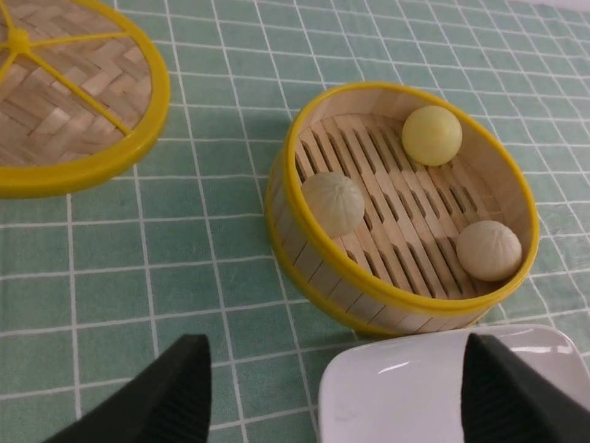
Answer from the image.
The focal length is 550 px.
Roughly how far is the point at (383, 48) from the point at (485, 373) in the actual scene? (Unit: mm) Close to 587 mm.
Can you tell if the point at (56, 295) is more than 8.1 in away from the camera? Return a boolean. true
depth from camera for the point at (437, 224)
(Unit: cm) Approximately 46.4 cm.
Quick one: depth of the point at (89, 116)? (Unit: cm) I'd say 41.9 cm.
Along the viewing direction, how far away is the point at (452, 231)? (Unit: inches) About 18.3 in.
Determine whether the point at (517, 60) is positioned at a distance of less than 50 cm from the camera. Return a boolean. false
